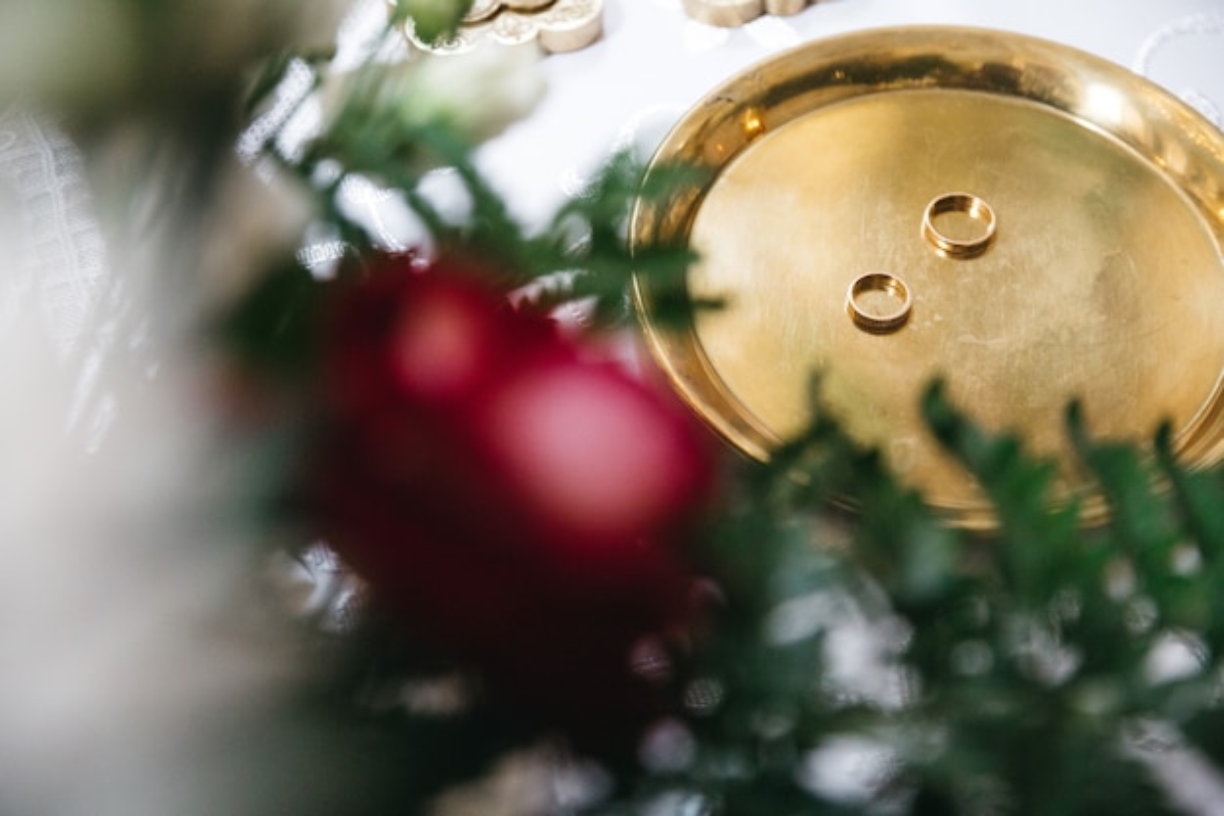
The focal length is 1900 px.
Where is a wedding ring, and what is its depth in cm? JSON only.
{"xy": [970, 233], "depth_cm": 56.5}
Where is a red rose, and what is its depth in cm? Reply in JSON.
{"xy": [505, 490], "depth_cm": 25.7}
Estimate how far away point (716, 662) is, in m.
0.266
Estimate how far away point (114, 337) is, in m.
0.247
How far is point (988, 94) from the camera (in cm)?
60.5
